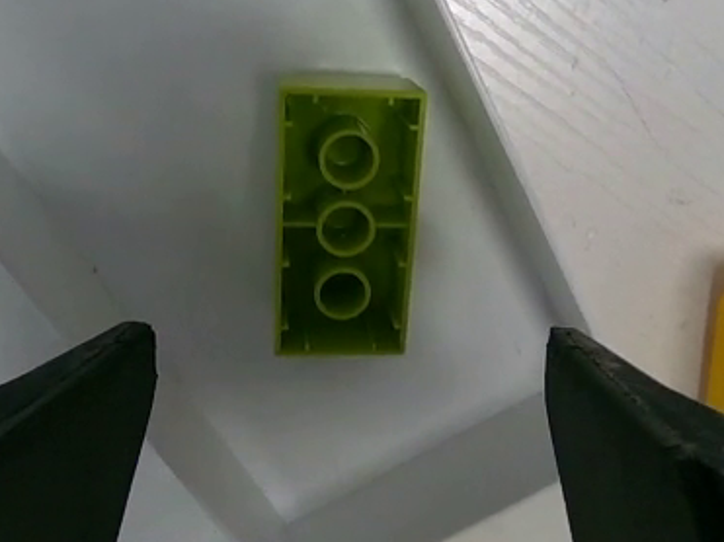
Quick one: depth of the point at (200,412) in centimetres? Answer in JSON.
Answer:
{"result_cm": 21.0}
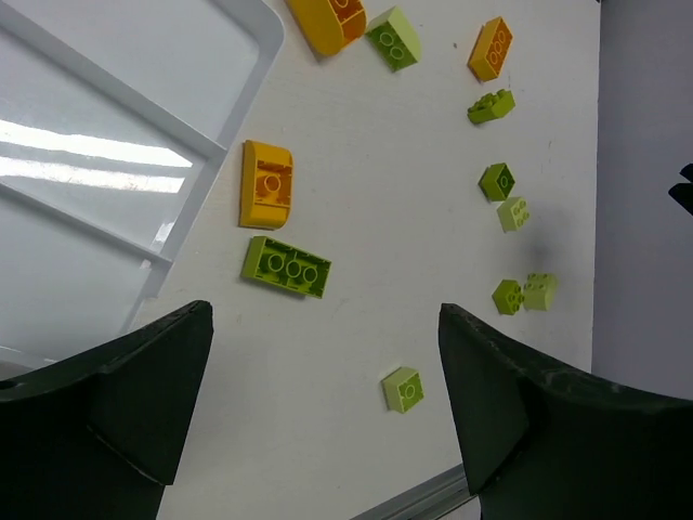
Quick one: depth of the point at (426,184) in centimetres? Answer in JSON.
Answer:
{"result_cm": 44.4}
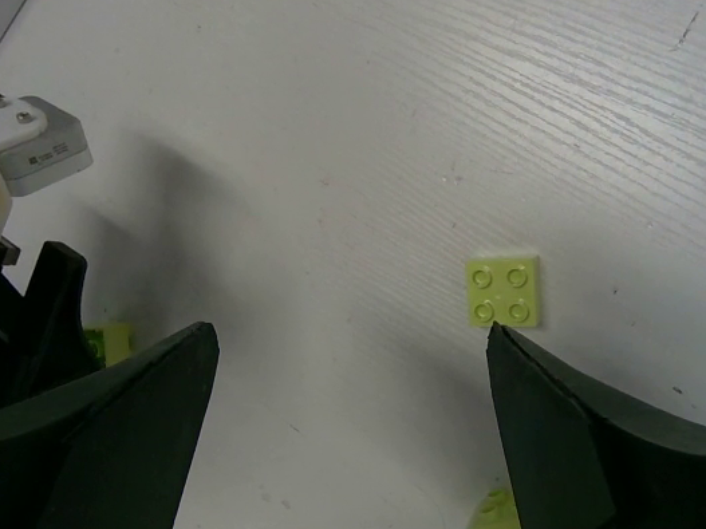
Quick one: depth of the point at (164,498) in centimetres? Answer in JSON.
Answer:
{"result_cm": 11.4}
